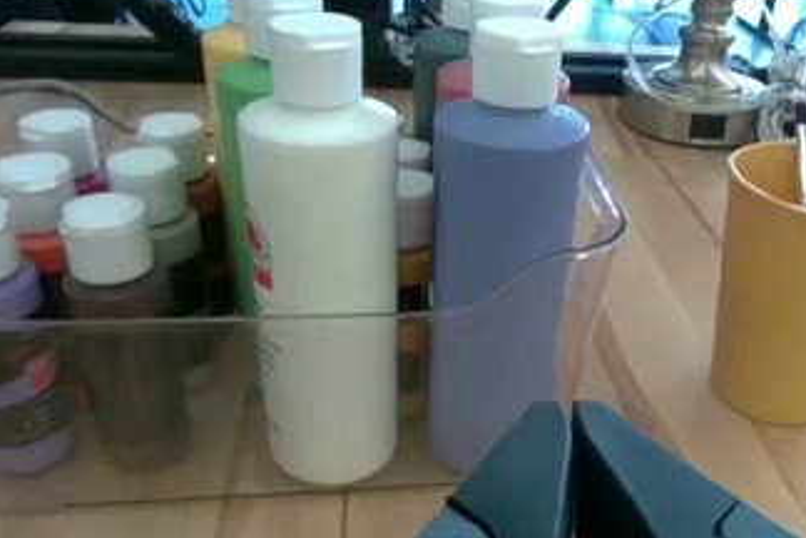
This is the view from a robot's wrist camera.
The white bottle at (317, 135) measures 45 mm across.
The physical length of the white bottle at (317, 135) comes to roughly 162 mm.
